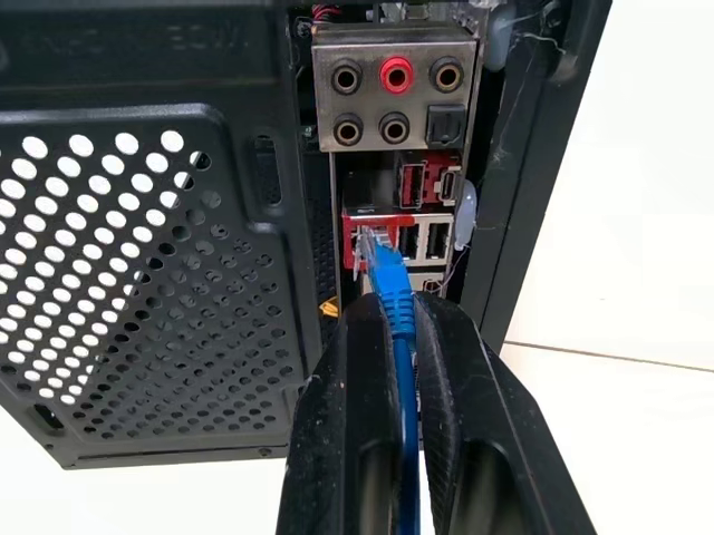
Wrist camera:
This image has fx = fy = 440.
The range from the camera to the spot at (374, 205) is 4.9 inches.
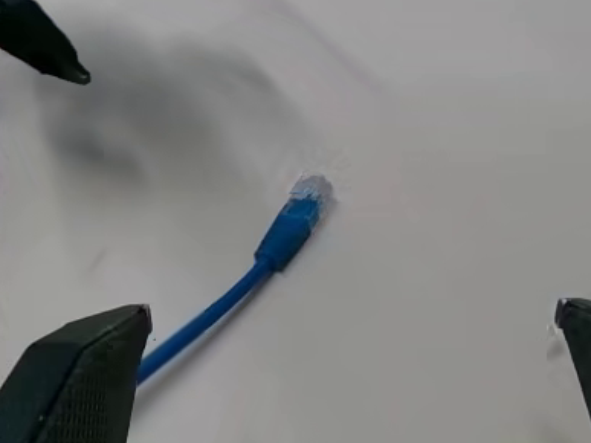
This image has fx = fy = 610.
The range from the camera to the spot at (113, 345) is 3.3 inches.
